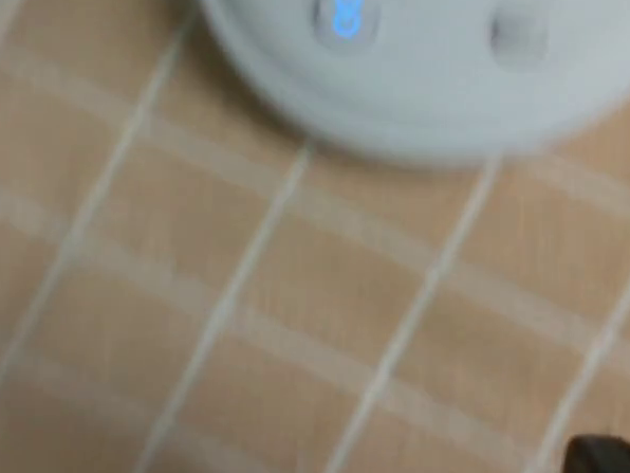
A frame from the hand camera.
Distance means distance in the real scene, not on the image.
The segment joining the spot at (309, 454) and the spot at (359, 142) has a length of nine centimetres.
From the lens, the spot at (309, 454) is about twenty-six centimetres away.
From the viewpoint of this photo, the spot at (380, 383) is twenty-six centimetres away.
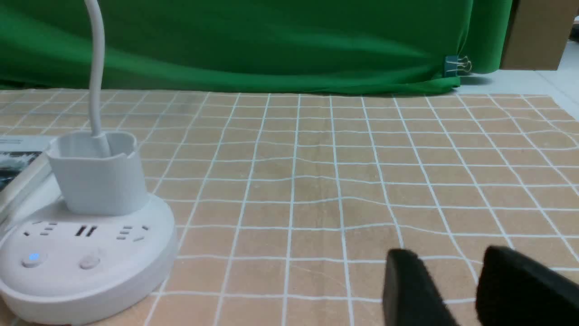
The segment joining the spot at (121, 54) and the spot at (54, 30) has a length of ten centimetres.
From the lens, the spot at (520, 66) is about sixty-nine centimetres away.
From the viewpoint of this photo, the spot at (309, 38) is sixty-one centimetres away.
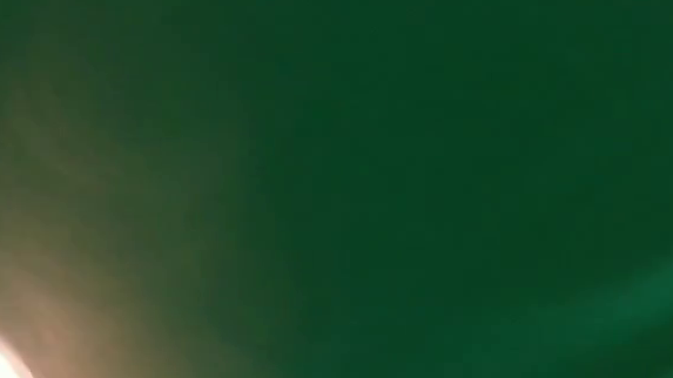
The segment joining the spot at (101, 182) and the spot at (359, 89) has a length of fifteen centimetres.
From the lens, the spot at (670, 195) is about sixty-one centimetres away.
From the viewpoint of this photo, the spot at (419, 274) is sixty-three centimetres away.
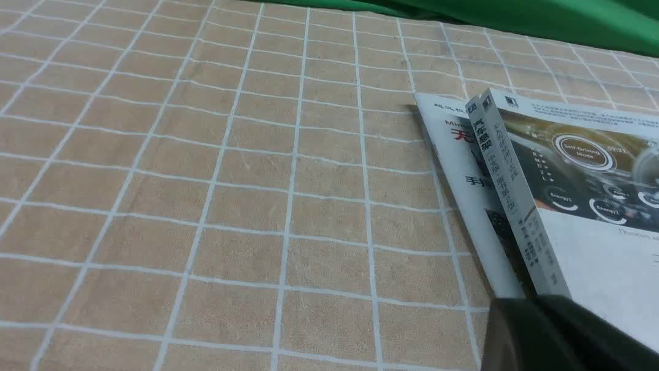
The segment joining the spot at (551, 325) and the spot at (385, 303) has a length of nineteen centimetres.
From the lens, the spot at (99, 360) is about twenty-four centimetres away.
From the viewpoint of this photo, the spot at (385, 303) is twenty-nine centimetres away.
